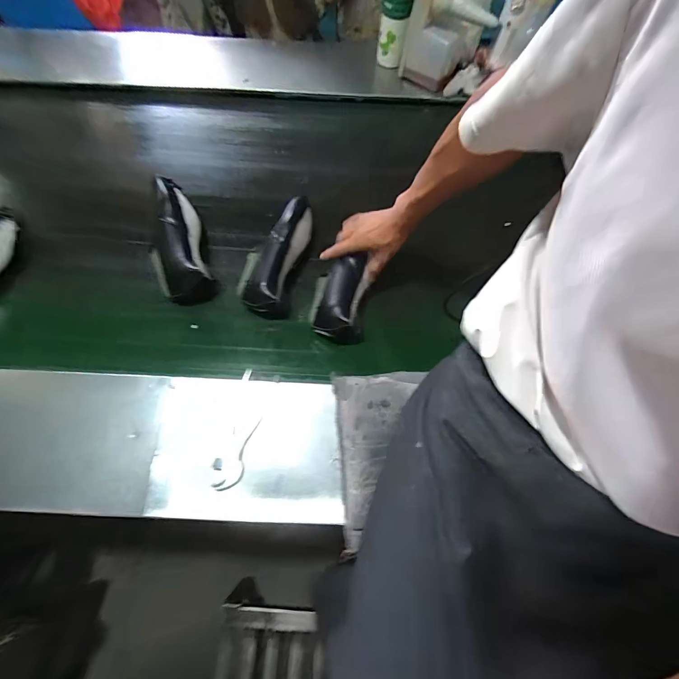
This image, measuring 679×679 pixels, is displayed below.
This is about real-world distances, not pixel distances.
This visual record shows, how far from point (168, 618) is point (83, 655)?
0.875 ft

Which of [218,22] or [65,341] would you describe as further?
[218,22]

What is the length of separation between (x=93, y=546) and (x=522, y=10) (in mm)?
1707

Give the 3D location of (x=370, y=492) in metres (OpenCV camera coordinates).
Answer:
(0.045, 0.223, 0.520)

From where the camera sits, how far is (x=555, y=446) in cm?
33.7

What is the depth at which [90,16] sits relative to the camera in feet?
5.44

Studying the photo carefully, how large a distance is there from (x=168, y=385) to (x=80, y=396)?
14.3 cm

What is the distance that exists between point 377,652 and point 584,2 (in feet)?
2.11

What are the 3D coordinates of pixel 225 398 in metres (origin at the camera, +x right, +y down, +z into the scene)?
(-0.194, 0.101, 0.607)

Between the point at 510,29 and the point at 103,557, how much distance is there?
6.188ft

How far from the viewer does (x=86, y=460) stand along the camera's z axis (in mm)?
566

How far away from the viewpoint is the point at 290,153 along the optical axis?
2.851ft

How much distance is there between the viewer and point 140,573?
108.8cm

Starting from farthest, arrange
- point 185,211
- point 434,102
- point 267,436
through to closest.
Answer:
point 434,102
point 185,211
point 267,436

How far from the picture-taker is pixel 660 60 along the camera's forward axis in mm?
162

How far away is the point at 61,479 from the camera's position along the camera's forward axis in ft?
1.81

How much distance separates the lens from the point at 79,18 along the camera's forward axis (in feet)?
5.44

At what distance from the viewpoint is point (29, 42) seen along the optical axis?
0.99m

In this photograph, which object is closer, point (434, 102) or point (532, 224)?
point (532, 224)

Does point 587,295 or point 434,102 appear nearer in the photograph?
point 587,295

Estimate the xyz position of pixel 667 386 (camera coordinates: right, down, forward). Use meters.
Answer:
(0.205, 0.029, 0.222)

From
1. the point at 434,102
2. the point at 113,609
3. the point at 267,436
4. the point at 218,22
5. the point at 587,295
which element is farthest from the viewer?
the point at 218,22

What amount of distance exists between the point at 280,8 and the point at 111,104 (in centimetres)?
60.6
